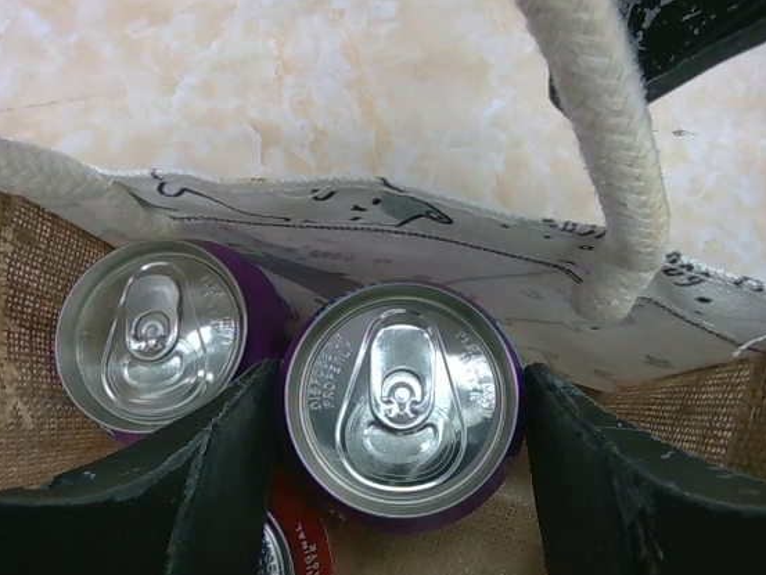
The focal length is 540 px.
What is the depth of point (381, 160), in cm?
28.3
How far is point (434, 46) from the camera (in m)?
0.30
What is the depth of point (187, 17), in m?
0.31
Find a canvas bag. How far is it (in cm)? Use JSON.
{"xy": [32, 255], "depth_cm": 15.0}
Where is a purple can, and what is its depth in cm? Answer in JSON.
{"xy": [168, 317], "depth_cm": 14.5}
